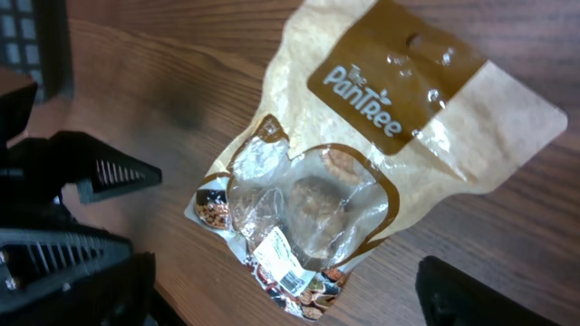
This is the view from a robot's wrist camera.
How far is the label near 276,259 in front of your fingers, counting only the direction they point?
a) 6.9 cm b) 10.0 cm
b
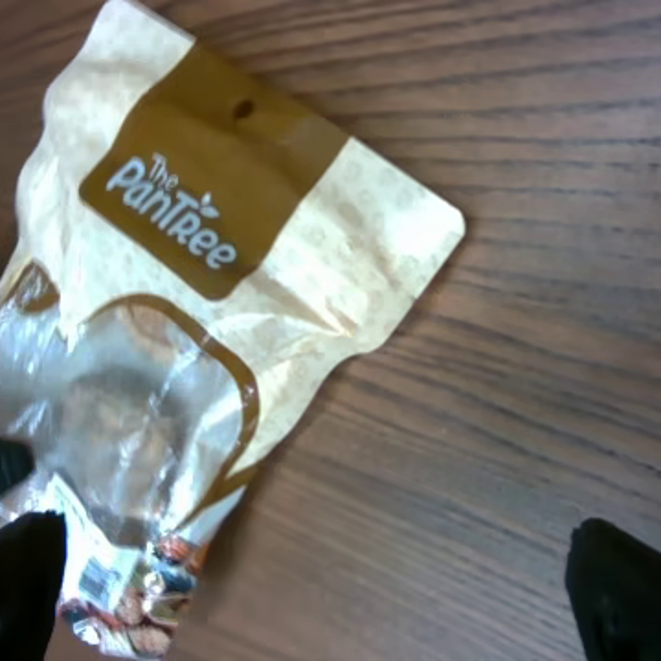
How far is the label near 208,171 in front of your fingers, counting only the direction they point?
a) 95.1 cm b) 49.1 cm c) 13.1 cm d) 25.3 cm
c
